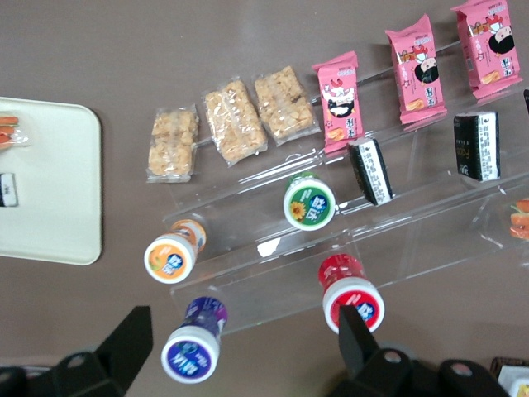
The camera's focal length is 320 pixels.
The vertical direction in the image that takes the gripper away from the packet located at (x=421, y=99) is down.
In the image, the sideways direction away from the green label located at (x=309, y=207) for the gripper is left.
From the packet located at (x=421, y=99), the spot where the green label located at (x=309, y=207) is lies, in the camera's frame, 15.5 cm left, 13.7 cm down and 7.0 cm back.
